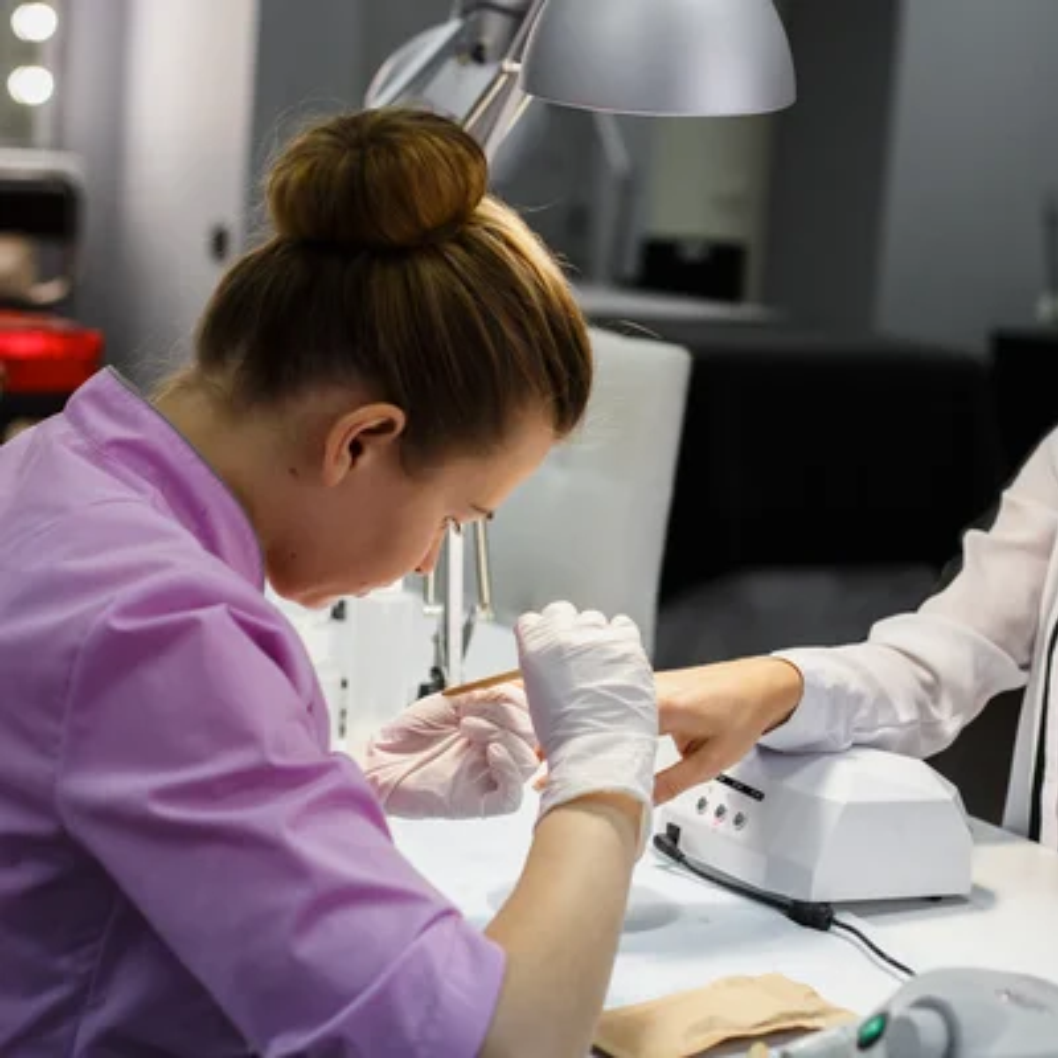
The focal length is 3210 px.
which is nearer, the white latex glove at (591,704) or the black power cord the white latex glove
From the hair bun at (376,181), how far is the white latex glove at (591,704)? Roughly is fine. 0.3 m
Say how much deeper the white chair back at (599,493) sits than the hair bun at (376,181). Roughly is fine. 1.4 m
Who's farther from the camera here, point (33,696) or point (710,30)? point (710,30)
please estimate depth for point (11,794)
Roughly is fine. 1.6 m
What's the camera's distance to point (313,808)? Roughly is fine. 1.6 m
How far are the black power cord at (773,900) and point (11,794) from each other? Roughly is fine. 0.7 m
